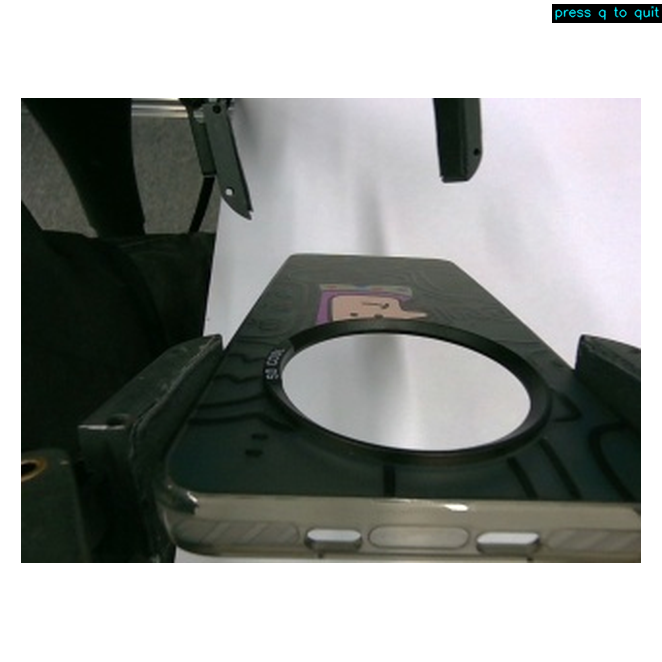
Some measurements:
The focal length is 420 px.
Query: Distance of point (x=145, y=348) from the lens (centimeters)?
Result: 32.8
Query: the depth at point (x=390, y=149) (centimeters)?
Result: 32.3
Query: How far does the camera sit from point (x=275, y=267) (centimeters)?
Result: 26.7
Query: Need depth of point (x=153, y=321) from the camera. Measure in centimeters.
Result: 35.7
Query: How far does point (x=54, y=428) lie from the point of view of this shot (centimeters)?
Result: 23.4
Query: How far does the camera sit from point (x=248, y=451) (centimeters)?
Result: 6.9
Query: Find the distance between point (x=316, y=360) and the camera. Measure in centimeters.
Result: 23.9
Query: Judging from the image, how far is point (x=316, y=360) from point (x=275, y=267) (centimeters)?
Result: 6.8
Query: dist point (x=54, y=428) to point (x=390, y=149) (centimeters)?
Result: 28.7
